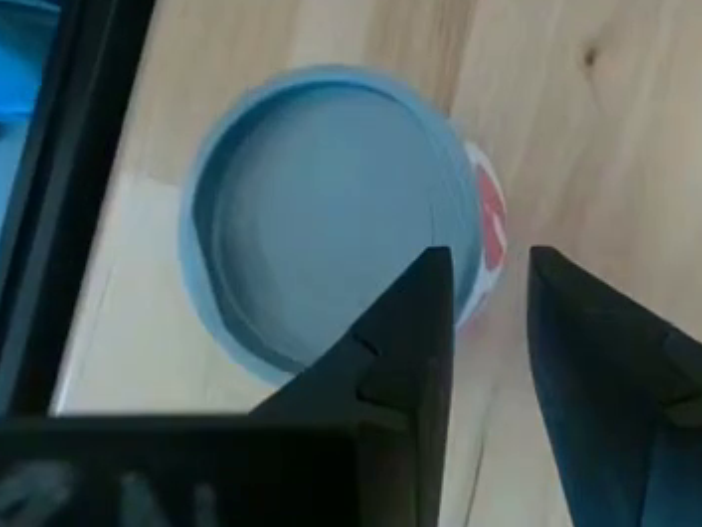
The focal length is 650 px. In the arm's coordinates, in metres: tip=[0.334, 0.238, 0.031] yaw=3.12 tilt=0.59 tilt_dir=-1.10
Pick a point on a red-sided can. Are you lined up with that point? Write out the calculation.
Red-sided can: at (470, 221)
Spot straight below the gripper: (537, 277)
Offset right in the picture ≈ -0.006 m
Offset up in the picture ≈ 0.010 m
Picture right, in the arm's axes = (cos(yaw), sin(yaw)) = (cos(3.12), sin(3.12)) = (-1.000, 0.022)
Picture up, in the arm's axes = (-sin(yaw), cos(yaw)) = (-0.022, -1.000)
Move = offset right × picture right + offset up × picture up = -0.006 × (-1.000, 0.022) + 0.010 × (-0.022, -1.000) = (0.006, -0.010) m
Target = tip + move = (0.334, 0.238) + (0.006, -0.010) = (0.340, 0.228) m
Length of the move = √(0.006² + (-0.010)²) = 0.012 m
Lined up (within 0.02 m)? 0.012 < 0.02, so yes
